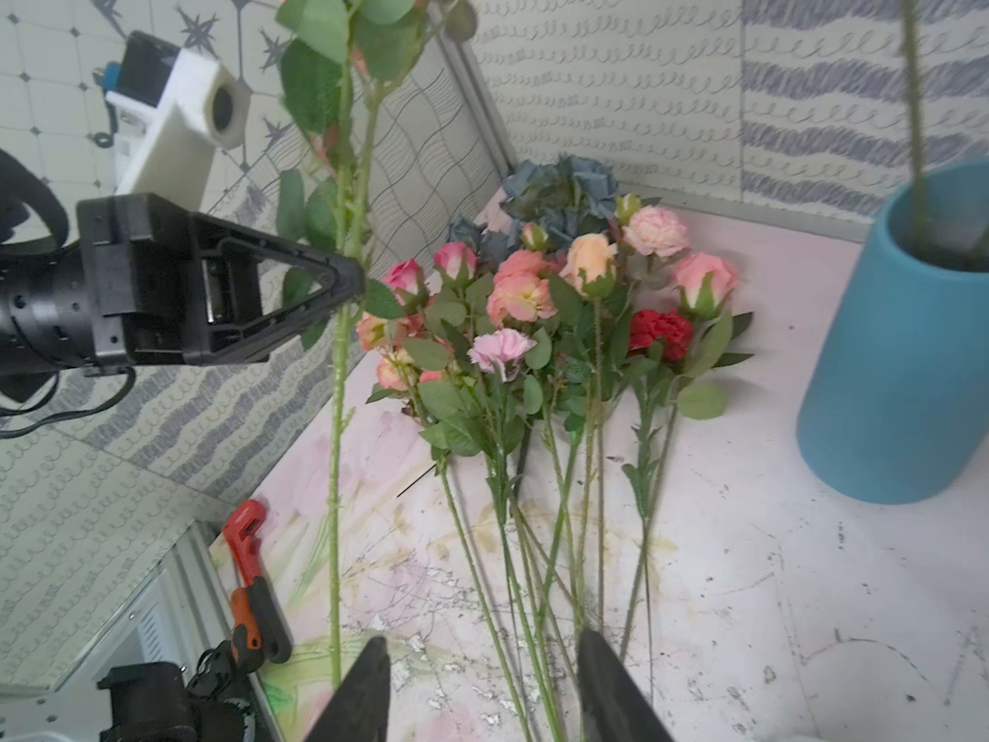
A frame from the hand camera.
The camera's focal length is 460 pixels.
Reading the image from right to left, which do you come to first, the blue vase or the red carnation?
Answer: the blue vase
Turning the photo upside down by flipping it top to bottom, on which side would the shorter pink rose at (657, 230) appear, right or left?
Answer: right
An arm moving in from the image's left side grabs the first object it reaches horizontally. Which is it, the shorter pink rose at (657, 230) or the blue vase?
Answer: the shorter pink rose
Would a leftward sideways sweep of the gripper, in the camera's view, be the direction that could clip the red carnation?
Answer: no
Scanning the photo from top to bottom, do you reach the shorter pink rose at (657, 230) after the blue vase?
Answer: no
